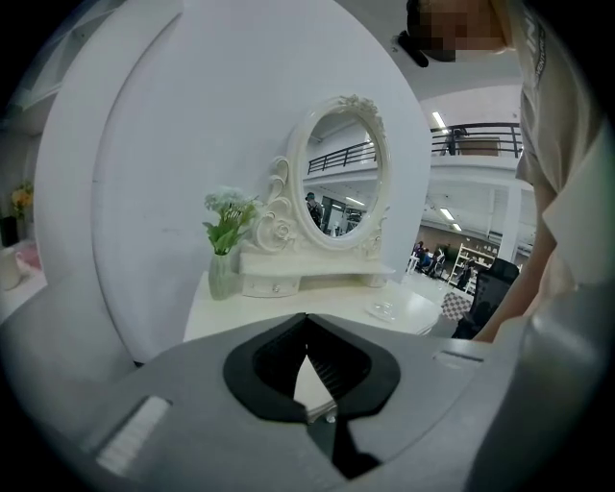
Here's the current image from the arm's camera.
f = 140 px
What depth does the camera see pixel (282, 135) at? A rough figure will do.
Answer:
approximately 45 cm
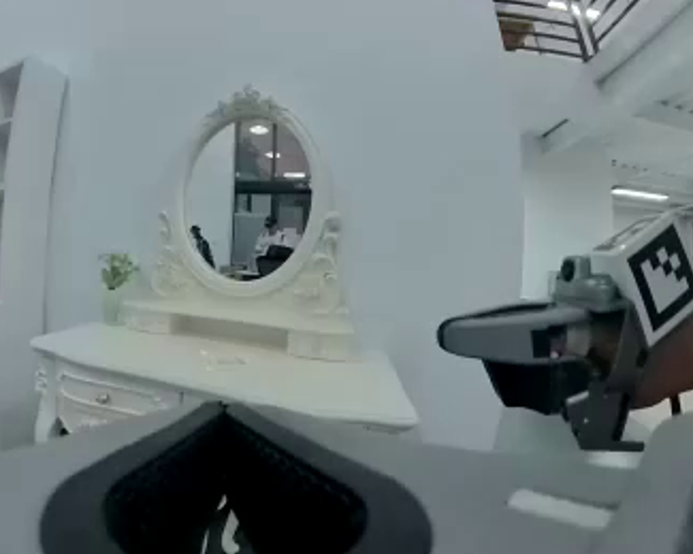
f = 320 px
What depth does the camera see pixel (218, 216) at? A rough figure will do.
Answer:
approximately 105 cm
